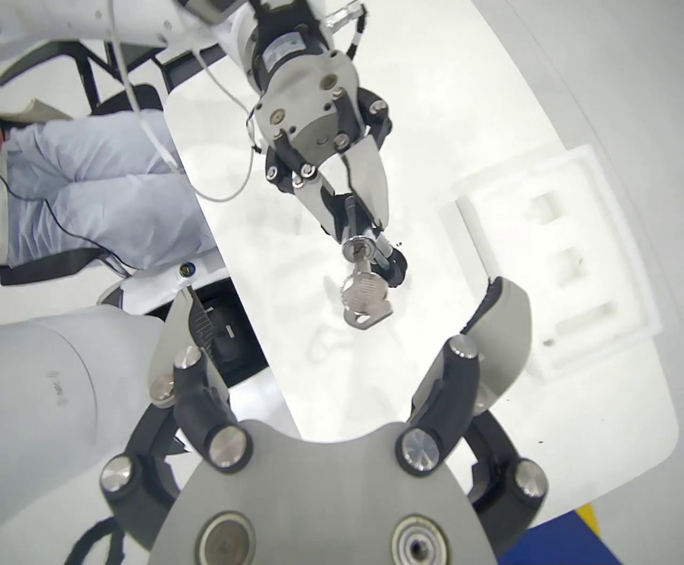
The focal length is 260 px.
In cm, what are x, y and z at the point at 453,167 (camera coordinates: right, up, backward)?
(19.5, 17.3, -41.6)

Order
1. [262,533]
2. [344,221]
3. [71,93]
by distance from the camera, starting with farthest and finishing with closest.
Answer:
[71,93] > [344,221] > [262,533]

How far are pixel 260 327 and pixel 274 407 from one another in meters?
0.453

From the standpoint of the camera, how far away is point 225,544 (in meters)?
0.044

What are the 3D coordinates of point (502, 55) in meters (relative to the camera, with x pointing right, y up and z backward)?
(0.286, 0.371, -0.406)

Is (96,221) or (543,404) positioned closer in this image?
(543,404)

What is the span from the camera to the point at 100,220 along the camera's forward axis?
53.6 centimetres

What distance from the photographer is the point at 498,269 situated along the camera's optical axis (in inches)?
14.72

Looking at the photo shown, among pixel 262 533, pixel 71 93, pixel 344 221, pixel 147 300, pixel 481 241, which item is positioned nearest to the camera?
pixel 262 533

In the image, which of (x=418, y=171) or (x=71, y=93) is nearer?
(x=418, y=171)

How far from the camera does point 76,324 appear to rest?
0.321 metres

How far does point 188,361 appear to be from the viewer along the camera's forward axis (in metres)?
0.082

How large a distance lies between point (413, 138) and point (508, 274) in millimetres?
267

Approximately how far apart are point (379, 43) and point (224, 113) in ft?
1.008

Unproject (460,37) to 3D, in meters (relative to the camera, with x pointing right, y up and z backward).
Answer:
(0.218, 0.408, -0.415)

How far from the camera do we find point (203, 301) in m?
0.819

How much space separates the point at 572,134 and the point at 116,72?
1.632 m

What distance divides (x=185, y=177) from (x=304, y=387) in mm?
542

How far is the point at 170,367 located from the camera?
85 millimetres

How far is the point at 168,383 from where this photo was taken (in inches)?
3.10

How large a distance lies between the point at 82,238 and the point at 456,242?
0.763 meters

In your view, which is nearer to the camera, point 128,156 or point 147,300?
point 128,156

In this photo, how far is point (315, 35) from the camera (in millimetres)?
178
